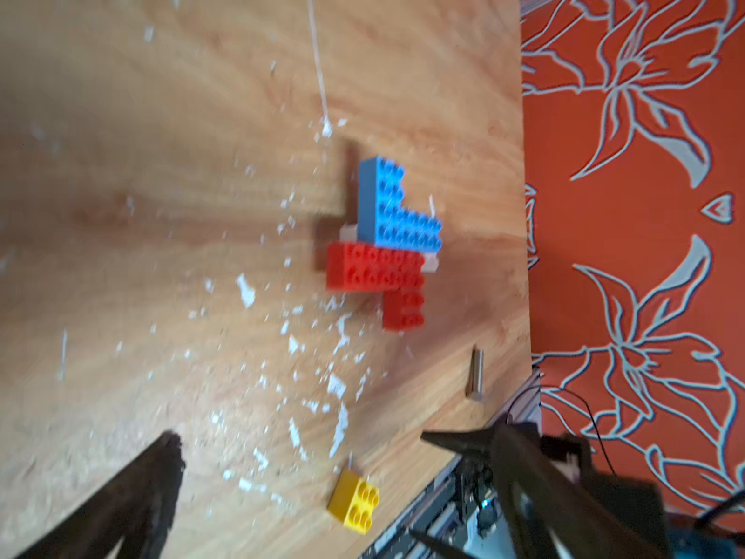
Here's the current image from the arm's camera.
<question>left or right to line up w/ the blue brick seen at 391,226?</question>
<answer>right</answer>
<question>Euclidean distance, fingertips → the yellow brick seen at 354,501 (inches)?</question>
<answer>7.3</answer>
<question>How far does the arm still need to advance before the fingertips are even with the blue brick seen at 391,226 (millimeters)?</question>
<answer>168</answer>
